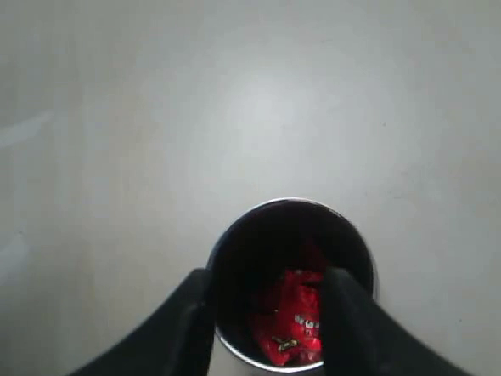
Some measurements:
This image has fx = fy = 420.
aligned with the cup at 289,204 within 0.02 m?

Yes.

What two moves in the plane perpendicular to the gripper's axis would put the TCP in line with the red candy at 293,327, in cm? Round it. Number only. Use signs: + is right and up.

1, -5

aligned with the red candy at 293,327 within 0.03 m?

No.

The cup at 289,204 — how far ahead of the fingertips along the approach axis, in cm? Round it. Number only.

6

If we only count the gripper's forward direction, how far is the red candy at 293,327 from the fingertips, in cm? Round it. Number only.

5

